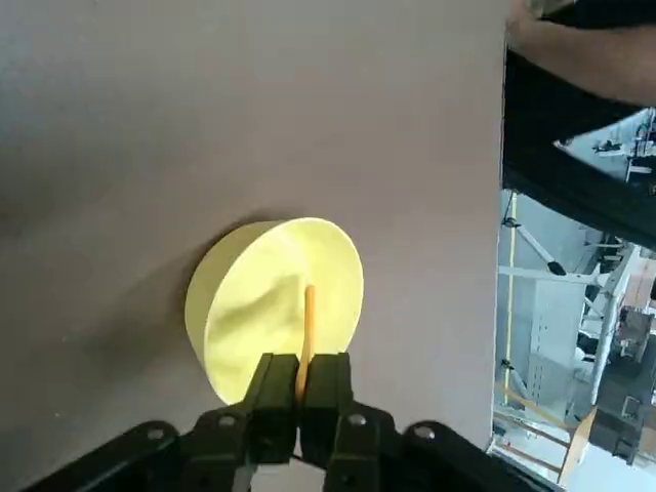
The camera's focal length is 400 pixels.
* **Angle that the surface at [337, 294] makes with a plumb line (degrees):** 22
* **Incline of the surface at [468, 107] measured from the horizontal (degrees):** 0
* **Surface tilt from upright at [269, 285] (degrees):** 88
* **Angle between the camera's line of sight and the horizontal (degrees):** 42
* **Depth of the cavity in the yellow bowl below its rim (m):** 0.042
